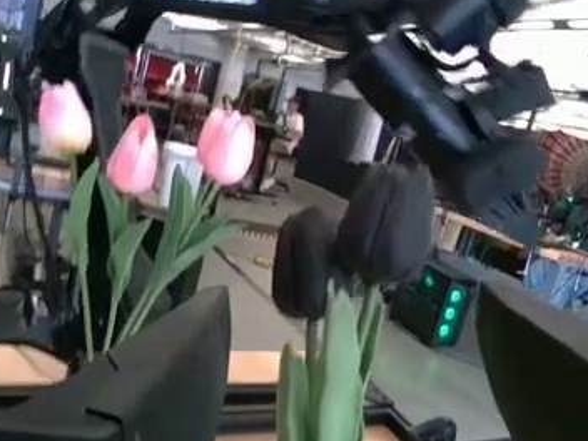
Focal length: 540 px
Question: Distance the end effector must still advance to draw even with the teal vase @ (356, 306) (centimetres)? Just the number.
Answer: 7.7

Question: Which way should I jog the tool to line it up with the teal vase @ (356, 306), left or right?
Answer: right

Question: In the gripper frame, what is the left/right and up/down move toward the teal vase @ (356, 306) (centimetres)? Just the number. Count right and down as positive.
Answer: [1.2, 4.4]

